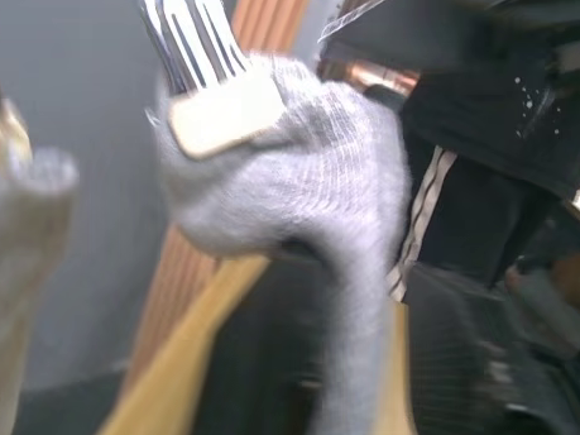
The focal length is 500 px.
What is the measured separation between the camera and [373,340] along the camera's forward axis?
0.093 metres

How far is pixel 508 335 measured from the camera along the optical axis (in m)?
0.073

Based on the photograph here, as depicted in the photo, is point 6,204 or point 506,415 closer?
point 506,415

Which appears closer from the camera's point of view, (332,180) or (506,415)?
(506,415)

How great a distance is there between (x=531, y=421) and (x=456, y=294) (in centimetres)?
2.5

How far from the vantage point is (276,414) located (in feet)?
0.209

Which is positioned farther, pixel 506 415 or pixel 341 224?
pixel 341 224

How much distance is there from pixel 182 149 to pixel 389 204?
0.047 meters

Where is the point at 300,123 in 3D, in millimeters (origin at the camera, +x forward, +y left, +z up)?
(105, -2, 19)

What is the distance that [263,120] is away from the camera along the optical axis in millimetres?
108

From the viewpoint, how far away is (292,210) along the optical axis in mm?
97

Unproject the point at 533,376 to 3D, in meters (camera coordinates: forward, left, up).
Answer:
(0.070, -0.036, -0.023)

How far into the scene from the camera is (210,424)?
61 mm

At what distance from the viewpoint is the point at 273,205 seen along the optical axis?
0.328ft

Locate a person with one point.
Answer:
[513, 152]

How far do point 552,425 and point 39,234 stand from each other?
10.1 cm

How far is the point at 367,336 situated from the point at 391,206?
2.6 centimetres

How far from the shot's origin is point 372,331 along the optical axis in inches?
3.65
